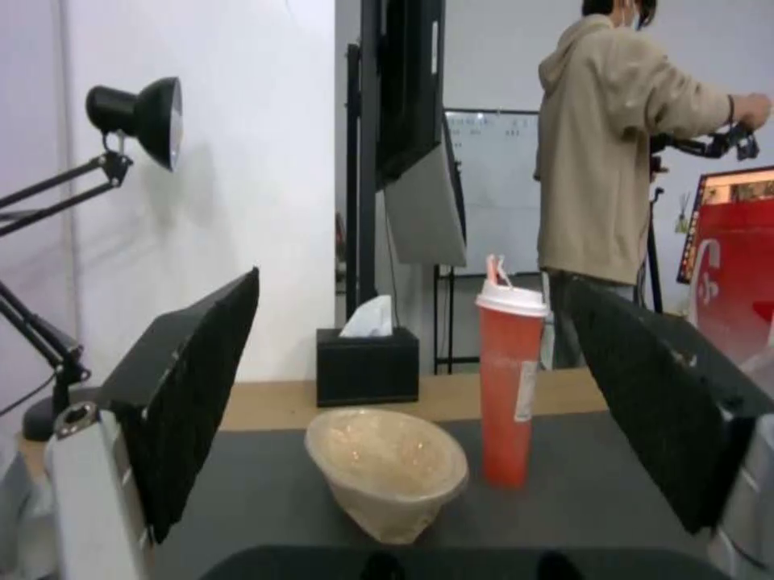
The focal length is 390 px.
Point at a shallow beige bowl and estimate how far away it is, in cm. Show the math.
Position in the image: (391, 466)
Opposite edges: (339, 505), (422, 420)
Apparent size = √((422 - 339)² + (505 - 420)²) = 119 px
Actual size ≈ 13.7 cm
Distance from the camera = focal length · actual size / apparent size = 390 · 13.7 / 119 = 44.9 cm
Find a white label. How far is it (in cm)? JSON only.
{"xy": [528, 379], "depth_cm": 49.1}
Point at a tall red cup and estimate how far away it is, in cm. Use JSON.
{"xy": [514, 312], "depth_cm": 47.2}
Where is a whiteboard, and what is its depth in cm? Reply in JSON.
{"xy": [496, 142], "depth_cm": 282.1}
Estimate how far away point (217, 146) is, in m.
0.83
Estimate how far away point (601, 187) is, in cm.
127.9
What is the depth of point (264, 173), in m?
0.85
